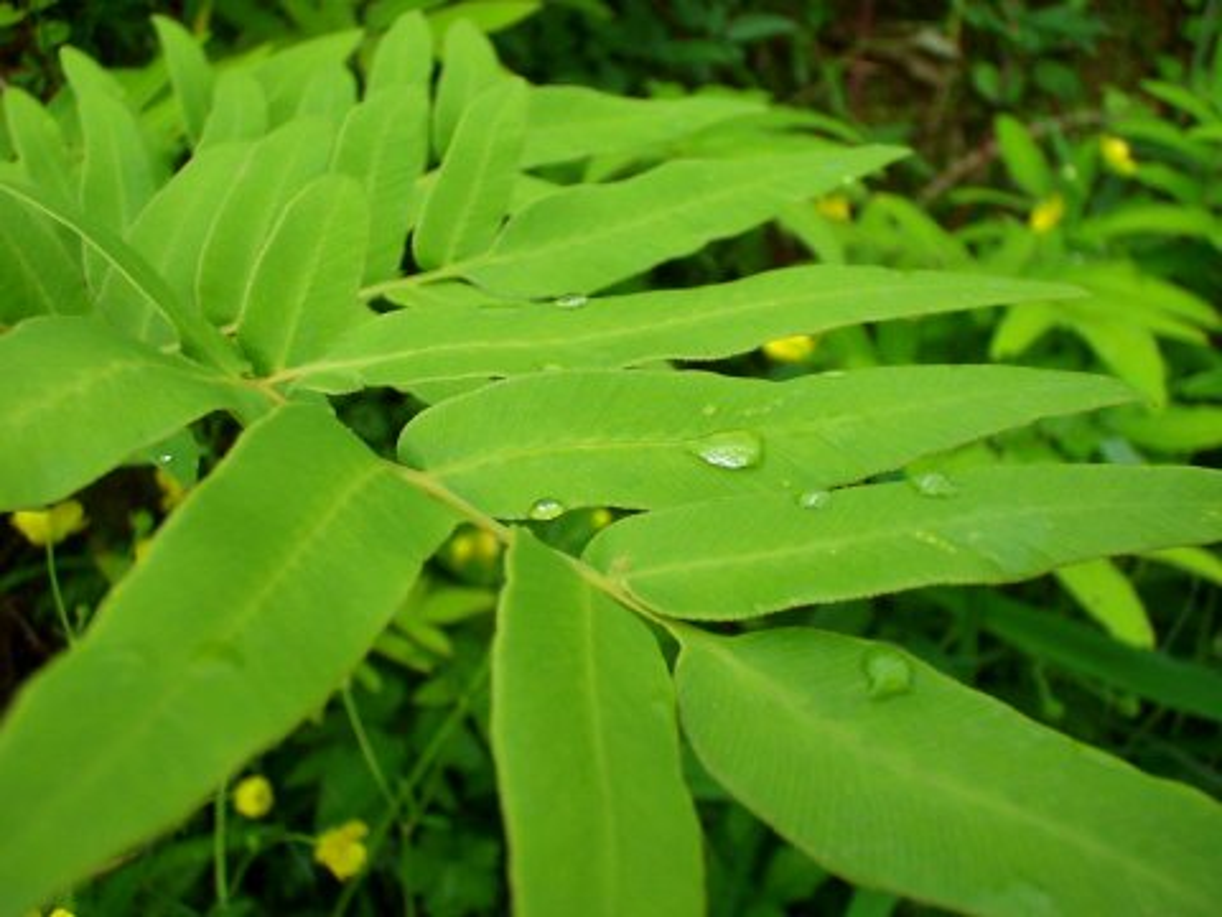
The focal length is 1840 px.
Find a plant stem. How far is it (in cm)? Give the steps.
Position in the image: (365, 745)
Endpoints: (342, 686), (390, 806)
Size in the image = sqrt((390 - 342)**2 + (806 - 686)**2) = 129 px
Actual size ~ 2.4 cm
Depth = focal length * actual size / size in the image = 1840 * 2.4 / 129 = 34.2 cm
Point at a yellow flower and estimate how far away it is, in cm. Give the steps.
Position in the image: (49, 523)
Endpoints: (16, 528), (85, 518)
Size in the image = sqrt((85 - 16)**2 + (528 - 518)**2) = 70 px
Actual size ~ 1.2 cm
Depth = focal length * actual size / size in the image = 1840 * 1.2 / 70 = 31.5 cm
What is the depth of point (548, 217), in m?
0.273
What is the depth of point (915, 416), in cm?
21.6
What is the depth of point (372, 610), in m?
0.190
